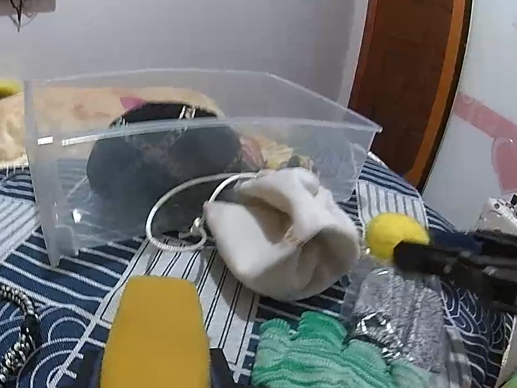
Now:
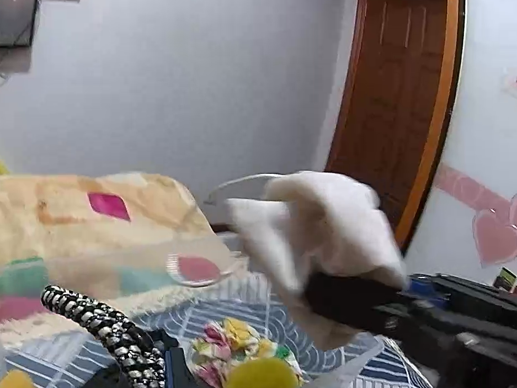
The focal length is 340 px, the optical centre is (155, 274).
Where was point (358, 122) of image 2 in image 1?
[380, 59]
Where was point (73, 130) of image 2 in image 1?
[100, 61]
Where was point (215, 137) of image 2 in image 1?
[239, 67]
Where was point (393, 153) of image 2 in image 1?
[415, 89]
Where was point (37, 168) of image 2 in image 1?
hidden
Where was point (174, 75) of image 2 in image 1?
[196, 9]
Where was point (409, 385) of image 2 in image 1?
[421, 201]
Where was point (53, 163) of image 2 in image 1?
hidden
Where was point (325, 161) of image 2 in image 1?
[349, 96]
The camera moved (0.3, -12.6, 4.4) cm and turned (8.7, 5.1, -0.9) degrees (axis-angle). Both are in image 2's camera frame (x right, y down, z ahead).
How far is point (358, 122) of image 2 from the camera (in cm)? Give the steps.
In image 1: (380, 59)
Lens distortion: too large to triangulate
Depth ~ 171.4 cm
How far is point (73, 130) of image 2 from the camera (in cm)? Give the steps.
In image 1: (100, 61)
Lens distortion: too large to triangulate
Depth ~ 133.9 cm
